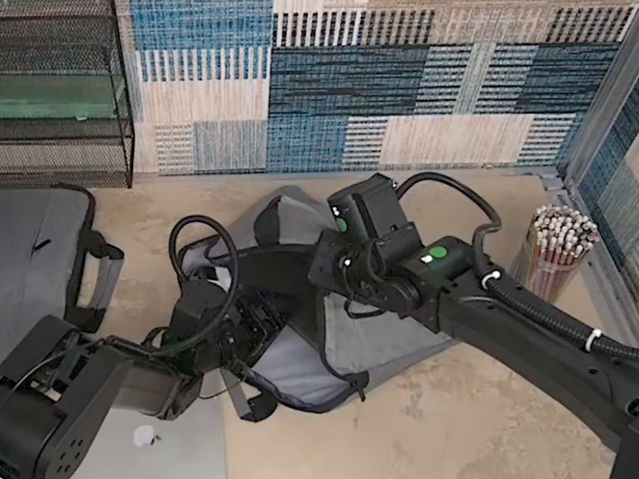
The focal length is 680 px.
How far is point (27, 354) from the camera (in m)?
0.589
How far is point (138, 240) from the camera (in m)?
1.166
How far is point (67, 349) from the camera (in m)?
0.624
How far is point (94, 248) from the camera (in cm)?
111.9
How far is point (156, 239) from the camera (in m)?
1.154
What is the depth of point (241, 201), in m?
1.194
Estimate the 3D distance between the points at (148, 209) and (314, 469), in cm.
53.3
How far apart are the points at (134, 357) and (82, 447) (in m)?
0.119
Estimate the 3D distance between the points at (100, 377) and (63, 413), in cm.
4.1
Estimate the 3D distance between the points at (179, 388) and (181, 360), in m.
0.059
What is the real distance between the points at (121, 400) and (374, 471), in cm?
44.6
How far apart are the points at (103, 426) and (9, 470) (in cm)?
8.5
